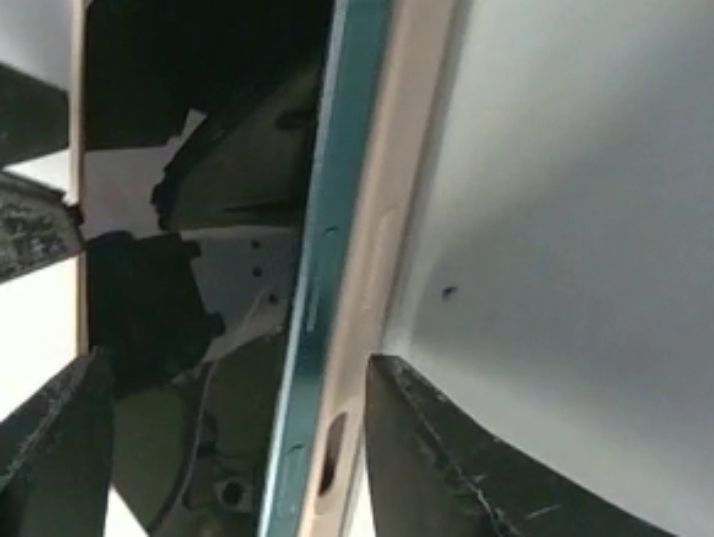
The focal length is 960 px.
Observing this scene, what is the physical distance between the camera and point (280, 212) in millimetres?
137

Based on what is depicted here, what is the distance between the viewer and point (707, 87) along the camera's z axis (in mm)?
111

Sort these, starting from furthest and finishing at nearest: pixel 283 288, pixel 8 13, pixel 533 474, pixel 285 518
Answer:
1. pixel 8 13
2. pixel 285 518
3. pixel 283 288
4. pixel 533 474

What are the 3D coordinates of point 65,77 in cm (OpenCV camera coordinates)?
(-6.3, -4.1, 20.2)

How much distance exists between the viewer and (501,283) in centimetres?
13.9

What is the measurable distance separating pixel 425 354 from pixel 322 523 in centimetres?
4.0

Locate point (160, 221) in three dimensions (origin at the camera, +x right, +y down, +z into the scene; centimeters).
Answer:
(-3.4, -0.8, 16.2)

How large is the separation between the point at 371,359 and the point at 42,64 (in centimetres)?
11.2

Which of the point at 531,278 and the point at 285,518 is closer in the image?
the point at 531,278

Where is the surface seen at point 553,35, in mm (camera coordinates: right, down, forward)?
(24, -29, 122)

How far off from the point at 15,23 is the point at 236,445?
113 millimetres

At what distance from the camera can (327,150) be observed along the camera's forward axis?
126 mm

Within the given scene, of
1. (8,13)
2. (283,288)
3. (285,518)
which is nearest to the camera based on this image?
(283,288)

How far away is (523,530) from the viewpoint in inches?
3.24

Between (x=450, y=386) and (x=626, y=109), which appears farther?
(x=450, y=386)

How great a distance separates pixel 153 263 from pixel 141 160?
0.061 feet

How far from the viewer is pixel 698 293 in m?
0.120

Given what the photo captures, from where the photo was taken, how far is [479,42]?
5.09 inches

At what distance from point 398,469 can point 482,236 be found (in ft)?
0.126

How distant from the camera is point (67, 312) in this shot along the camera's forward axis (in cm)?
23.4

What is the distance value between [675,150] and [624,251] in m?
0.015

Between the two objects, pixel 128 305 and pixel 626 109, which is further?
pixel 128 305

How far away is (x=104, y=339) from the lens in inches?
7.43
